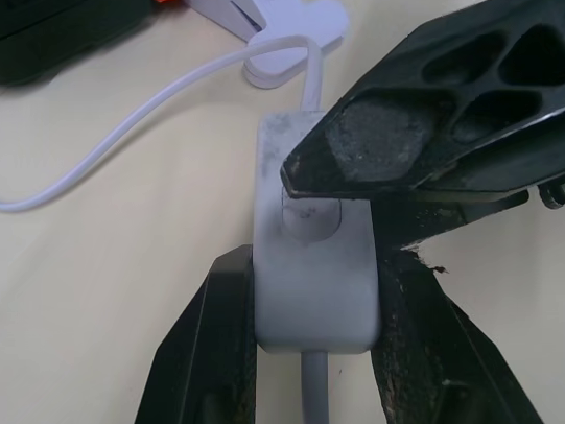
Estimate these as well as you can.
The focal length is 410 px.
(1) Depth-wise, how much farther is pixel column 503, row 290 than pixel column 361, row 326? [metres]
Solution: 0.101
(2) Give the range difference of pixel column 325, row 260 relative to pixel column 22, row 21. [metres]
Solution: -0.111
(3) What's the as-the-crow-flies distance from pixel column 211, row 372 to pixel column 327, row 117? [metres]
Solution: 0.043
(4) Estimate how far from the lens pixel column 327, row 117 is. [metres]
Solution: 0.067
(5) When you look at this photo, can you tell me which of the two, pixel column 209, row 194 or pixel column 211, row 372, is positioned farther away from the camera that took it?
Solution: pixel column 209, row 194
